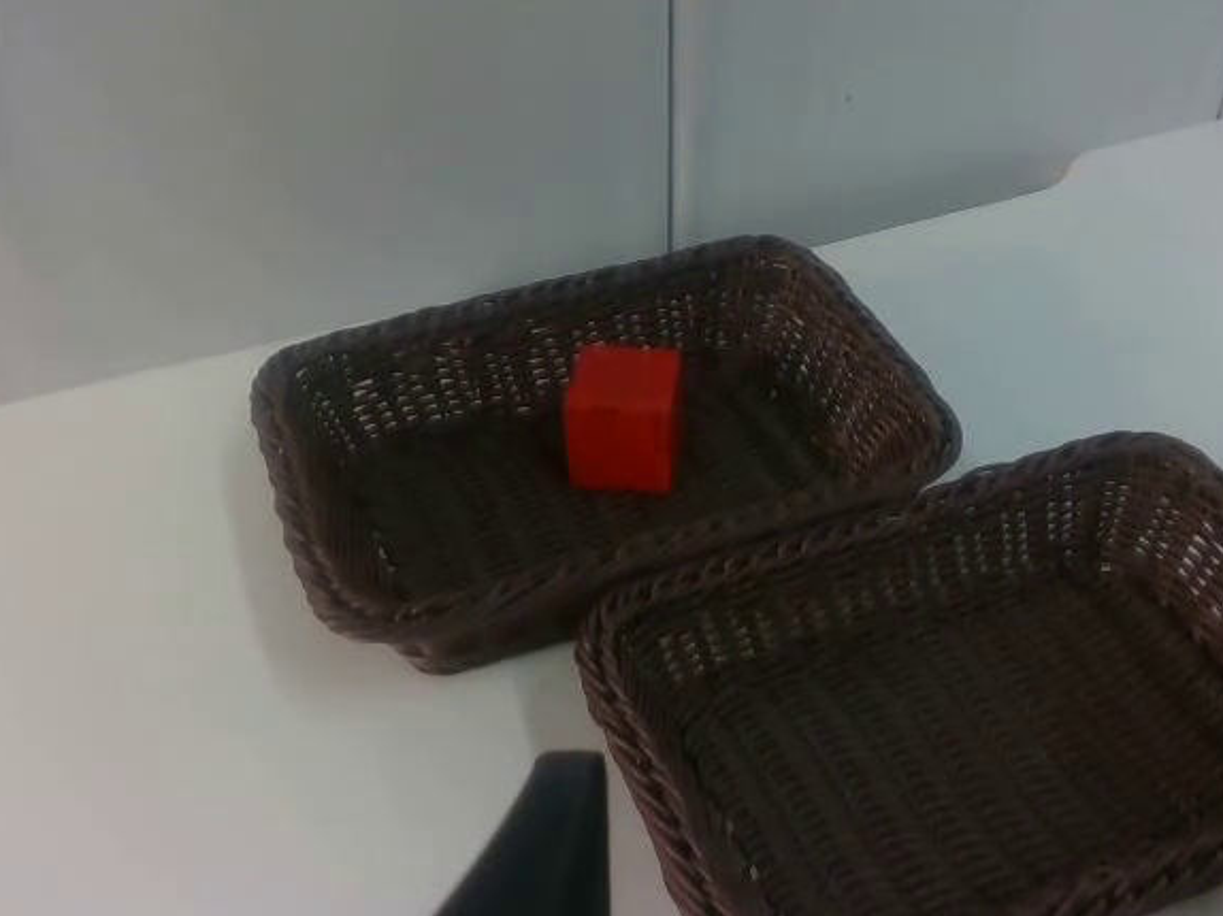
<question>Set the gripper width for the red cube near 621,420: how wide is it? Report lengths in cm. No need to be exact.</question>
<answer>5 centimetres</answer>
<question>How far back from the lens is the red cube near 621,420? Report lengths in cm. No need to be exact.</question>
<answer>58 centimetres</answer>
